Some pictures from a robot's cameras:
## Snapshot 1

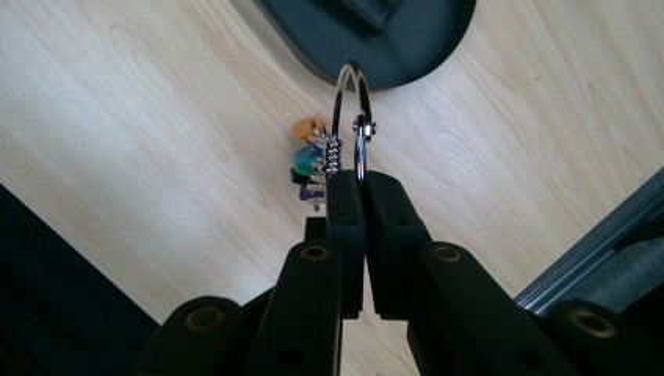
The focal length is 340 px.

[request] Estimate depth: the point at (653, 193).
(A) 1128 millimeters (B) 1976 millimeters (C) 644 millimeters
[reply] (A) 1128 millimeters
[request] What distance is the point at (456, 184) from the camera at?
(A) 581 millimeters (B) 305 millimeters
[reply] (B) 305 millimeters
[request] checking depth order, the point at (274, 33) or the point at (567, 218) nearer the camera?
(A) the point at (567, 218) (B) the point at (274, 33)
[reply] (B) the point at (274, 33)
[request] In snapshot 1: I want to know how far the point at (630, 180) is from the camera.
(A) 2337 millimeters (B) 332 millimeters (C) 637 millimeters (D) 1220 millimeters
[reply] (B) 332 millimeters
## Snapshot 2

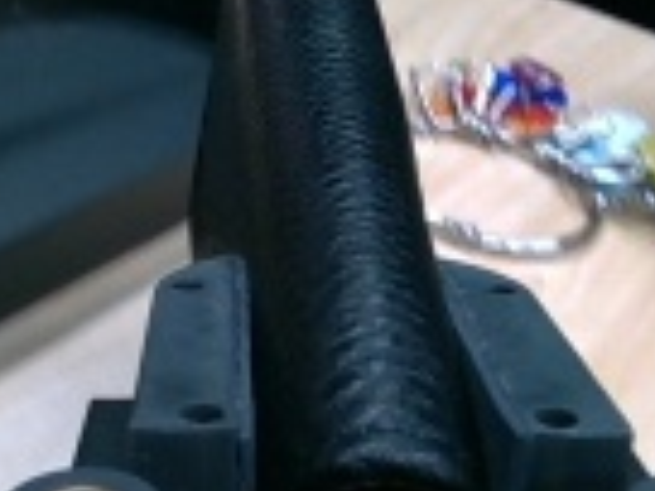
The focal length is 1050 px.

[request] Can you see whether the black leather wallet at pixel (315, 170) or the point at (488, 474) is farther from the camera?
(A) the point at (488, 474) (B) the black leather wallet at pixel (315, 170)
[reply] (B) the black leather wallet at pixel (315, 170)
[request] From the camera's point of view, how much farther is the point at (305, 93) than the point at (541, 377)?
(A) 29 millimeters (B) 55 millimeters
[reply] (B) 55 millimeters
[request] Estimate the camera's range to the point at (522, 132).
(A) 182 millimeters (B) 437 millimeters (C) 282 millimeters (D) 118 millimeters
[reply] (B) 437 millimeters
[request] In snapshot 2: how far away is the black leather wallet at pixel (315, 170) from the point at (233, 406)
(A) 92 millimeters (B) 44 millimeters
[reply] (B) 44 millimeters
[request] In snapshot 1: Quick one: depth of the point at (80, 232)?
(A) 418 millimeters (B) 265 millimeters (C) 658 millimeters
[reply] (B) 265 millimeters
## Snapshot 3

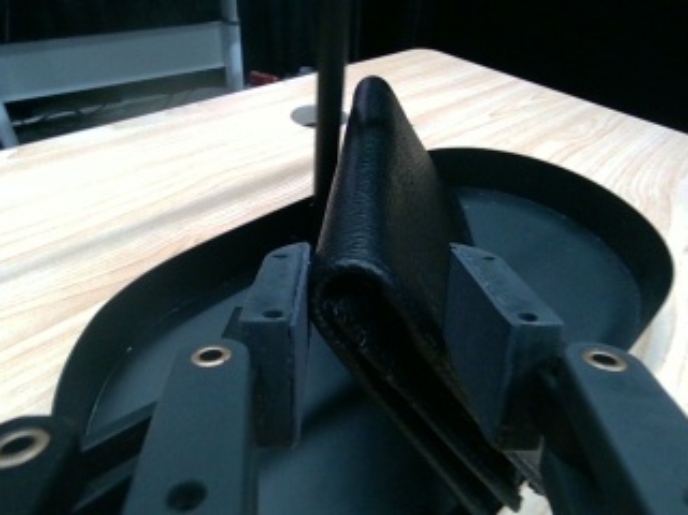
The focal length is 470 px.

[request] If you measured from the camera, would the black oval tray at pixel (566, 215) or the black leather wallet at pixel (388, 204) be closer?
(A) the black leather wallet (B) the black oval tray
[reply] (A) the black leather wallet
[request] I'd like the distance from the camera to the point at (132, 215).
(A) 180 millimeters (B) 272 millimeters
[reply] (B) 272 millimeters
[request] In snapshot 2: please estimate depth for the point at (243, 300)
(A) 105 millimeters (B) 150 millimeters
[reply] (A) 105 millimeters
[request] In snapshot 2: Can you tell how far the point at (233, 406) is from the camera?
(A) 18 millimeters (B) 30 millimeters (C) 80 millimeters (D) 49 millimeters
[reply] (C) 80 millimeters
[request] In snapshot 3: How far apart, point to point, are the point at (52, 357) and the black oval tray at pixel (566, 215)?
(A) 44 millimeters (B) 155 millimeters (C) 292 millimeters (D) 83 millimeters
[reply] (C) 292 millimeters
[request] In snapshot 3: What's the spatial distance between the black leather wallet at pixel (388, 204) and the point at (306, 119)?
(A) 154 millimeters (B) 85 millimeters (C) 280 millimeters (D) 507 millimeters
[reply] (C) 280 millimeters
